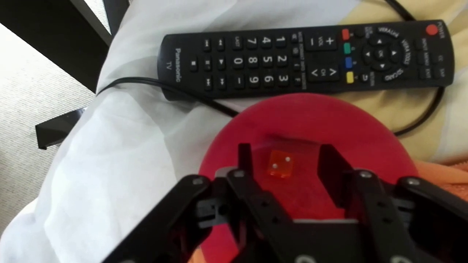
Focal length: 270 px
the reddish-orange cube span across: 1.6 cm
